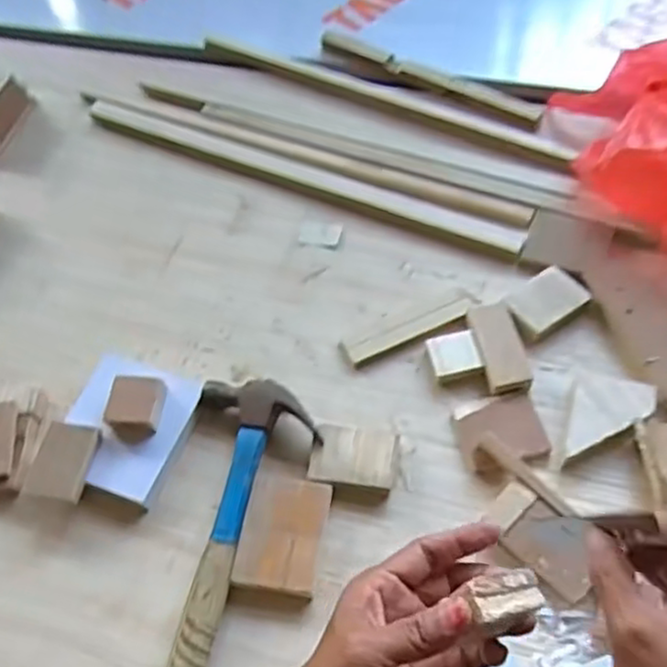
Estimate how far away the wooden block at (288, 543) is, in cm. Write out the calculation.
Edge pixels: (293, 478), (270, 590)
Real size ≈ 8.8 cm
Size in the image = sqrt((293 - 270)^2 + (590 - 478)^2) = 114 px
Focal length ≈ 700 px
Distance = focal length * real size / size in the image = 700 * 8.8 / 114 = 54.0 cm
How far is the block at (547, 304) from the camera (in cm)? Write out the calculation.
Edge pixels: (519, 330), (583, 286)
Real size ≈ 6.9 cm
Size in the image = sqrt((583 - 519)^2 + (330 - 286)^2) = 78 px
Distance = focal length * real size / size in the image = 700 * 6.9 / 78 = 61.9 cm
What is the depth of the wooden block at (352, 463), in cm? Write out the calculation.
Edge pixels: (311, 450), (396, 463)
Real size ≈ 6.9 cm
Size in the image = sqrt((396 - 311)^2 + (463 - 450)^2) = 86 px
Distance = focal length * real size / size in the image = 700 * 6.9 / 86 = 56.2 cm
